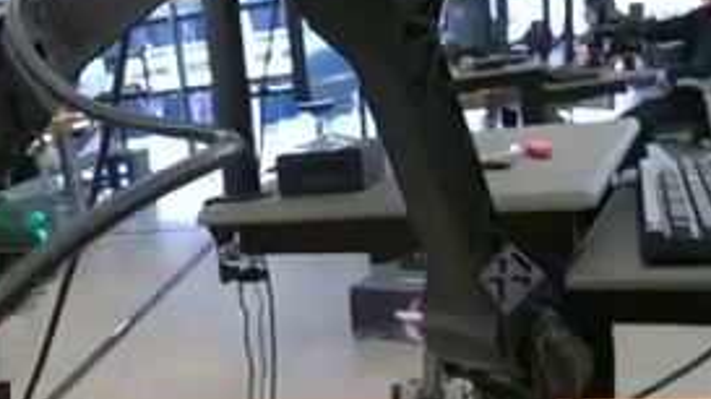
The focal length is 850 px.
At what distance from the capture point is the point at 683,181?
1.135m

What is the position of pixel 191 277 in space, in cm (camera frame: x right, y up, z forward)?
(-89.5, -42.0, 452.7)

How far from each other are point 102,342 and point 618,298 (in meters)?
3.014

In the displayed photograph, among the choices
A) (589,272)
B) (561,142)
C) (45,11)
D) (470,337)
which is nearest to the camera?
(45,11)

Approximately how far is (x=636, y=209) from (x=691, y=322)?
239 mm

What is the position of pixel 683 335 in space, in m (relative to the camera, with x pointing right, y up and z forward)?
(0.311, -0.135, 0.884)

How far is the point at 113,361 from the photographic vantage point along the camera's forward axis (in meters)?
3.405

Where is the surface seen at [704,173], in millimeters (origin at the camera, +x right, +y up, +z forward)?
(422, 26, 1164)

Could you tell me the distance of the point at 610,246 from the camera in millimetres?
973

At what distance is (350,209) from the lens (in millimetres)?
994

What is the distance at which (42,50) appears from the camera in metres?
0.330

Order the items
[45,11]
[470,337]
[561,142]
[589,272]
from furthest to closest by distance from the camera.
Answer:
1. [561,142]
2. [589,272]
3. [470,337]
4. [45,11]

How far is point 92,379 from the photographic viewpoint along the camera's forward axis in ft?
10.545

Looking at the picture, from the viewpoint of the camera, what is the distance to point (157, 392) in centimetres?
304.1

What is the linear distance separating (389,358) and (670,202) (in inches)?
87.02

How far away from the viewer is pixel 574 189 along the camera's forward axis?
0.942m

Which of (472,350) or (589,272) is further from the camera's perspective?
(589,272)

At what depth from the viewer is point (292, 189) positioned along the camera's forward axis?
3.533ft

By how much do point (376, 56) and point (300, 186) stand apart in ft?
1.965

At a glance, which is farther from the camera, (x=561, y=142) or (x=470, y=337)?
(x=561, y=142)

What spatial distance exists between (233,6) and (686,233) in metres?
0.551

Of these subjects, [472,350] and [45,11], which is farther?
[472,350]

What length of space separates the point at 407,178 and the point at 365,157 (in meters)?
0.547
